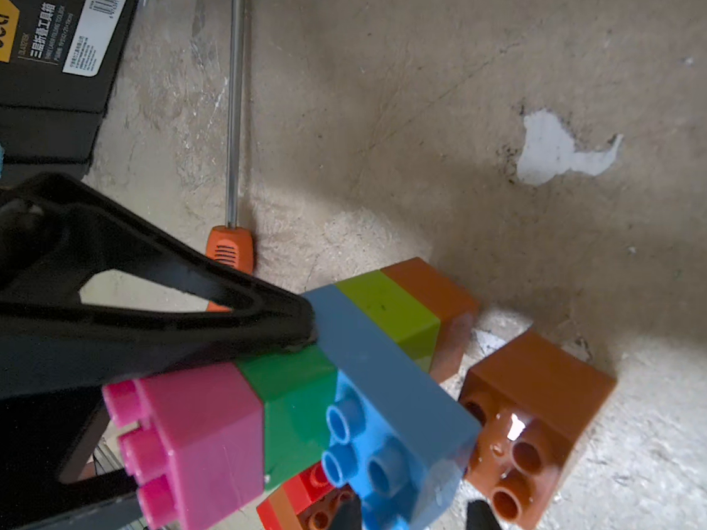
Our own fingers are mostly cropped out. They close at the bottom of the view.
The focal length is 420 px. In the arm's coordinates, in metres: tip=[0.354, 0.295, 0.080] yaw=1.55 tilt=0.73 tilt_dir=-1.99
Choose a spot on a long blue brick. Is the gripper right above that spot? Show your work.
Long blue brick: pixel (405, 434)
Where the gripper would land: (412, 525)
Gap right in the picture: about -0.003 m
Gap up in the picture: about 0.019 m
Picture right, in the arm's axes = (cos(yaw), sin(yaw)) = (cos(1.55), sin(1.55)) = (0.021, 1.000)
Picture up, in the arm's axes = (-sin(yaw), cos(yaw)) = (-1.000, 0.021)
Move = gap right * picture right + gap up * picture up = -0.003 * (0.021, 1.000) + 0.019 * (-1.000, 0.021) = (-0.019, -0.003) m
Target = tip + move = (0.354, 0.295) + (-0.019, -0.003) = (0.335, 0.292) m
Length of the move = sqrt((-0.019)^2 + (-0.003)^2) = 0.019 m
Lined up (within 0.02 m)? 0.019 < 0.02, so yes
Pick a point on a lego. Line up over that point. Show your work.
Lego: pixel (534, 394)
Where the gripper would land: (412, 525)
Gap right in the picture: about 0.012 m
Gap up in the picture: about 0.019 m
Picture right, in the arm's axes = (cos(yaw), sin(yaw)) = (cos(1.55), sin(1.55)) = (0.021, 1.000)
Picture up, in the arm's axes = (-sin(yaw), cos(yaw)) = (-1.000, 0.021)
Move = gap right * picture right + gap up * picture up = 0.012 * (0.021, 1.000) + 0.019 * (-1.000, 0.021) = (-0.019, 0.012) m
Target = tip + move = (0.354, 0.295) + (-0.019, 0.012) = (0.335, 0.307) m
Length of the move = sqrt((-0.019)^2 + 0.012^2) = 0.022 m
Lined up to begin with (within 0.02 m)? 0.022 >= 0.02, so no
